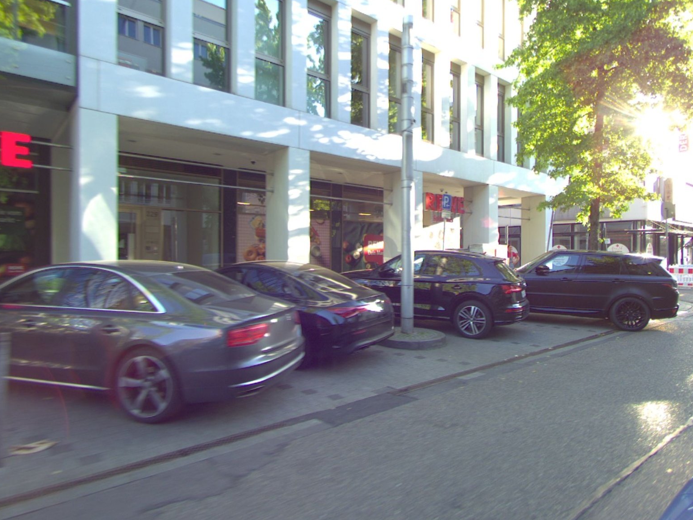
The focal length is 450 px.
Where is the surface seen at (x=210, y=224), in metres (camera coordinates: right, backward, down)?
(-4.00, -13.15, -1.01)

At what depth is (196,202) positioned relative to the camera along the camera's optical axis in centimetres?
1409

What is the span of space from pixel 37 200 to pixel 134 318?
7.70 m

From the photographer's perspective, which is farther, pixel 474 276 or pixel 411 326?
pixel 474 276

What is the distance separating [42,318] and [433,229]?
52.2ft

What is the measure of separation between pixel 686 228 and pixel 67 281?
3316 centimetres

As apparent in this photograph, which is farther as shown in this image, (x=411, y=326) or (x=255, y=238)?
(x=255, y=238)

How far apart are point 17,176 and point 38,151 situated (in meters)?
0.71

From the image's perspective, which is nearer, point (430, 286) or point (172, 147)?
point (430, 286)

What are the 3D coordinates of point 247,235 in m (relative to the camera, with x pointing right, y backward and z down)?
(-2.98, -13.45, -0.71)

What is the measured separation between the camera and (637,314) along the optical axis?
995cm

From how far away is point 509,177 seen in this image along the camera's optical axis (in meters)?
15.8

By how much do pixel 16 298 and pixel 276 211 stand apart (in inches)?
236

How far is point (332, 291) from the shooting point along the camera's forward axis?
20.7 ft

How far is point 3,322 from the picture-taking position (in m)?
4.73

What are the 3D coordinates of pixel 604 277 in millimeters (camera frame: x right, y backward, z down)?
(5896, -10147, 376)

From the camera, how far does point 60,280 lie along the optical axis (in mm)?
4927

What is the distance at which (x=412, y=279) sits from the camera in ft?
27.2

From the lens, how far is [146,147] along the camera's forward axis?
10812 mm

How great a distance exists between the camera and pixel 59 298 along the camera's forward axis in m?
5.83

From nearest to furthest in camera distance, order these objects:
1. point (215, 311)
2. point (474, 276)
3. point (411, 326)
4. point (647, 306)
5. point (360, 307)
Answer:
point (215, 311)
point (360, 307)
point (411, 326)
point (474, 276)
point (647, 306)

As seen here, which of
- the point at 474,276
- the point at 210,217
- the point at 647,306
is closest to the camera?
the point at 474,276

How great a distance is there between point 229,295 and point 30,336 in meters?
2.06
